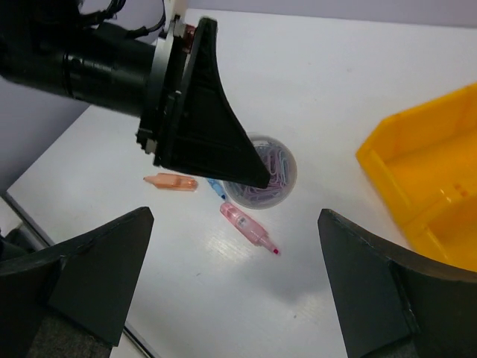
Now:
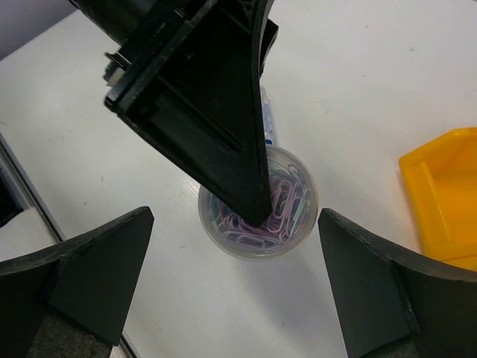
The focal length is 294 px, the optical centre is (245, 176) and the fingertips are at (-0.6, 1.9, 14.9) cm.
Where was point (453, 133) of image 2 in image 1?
[384, 122]
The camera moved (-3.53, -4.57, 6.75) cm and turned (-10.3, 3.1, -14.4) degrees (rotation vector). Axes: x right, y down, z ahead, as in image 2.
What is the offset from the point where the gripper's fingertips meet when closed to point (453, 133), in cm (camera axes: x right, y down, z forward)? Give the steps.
Match in image 1: (384, 122)
Lens distortion: small
Corrected for the turn = (384, 122) rotated by (10.3, -3.1, 14.4) degrees = (386, 103)
Shift in x = 386 - 453 = -67 px
Pixels from centre = 386 - 245 = 141 px
Depth = (focal length × move right - pixels from centre × move ahead) / shift = (294 × (-3.53) - 141 × 6.75) / (-67) = (-1037.82 - 951.75) / (-67) = -1989.57 / (-67) = 29.7 cm
Right of the camera ≈ 21.4 cm
Down from the camera ≈ -4.4 cm
Offset = (right, down, depth) - fingertips = (21.4, -4.4, 29.7) - (-0.6, 1.9, 14.9) = (22.0, -6.3, 14.8) cm
Between the fingers? no
